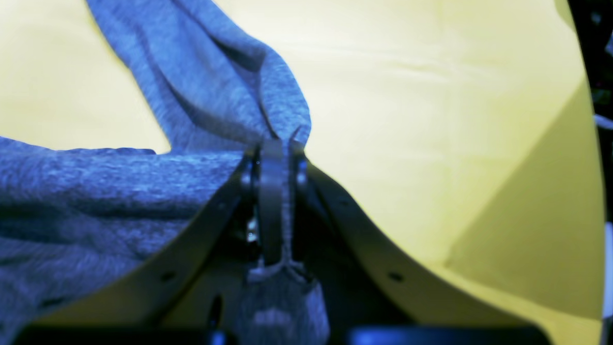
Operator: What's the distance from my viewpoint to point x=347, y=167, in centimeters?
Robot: 26.4 cm.
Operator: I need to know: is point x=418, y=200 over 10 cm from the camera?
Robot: Yes.
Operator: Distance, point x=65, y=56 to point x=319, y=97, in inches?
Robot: 9.8 in.
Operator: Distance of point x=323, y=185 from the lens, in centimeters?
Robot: 9.8 cm.
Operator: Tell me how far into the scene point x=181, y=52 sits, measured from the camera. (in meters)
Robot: 0.252 m.
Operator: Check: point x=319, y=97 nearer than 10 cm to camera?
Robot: No.
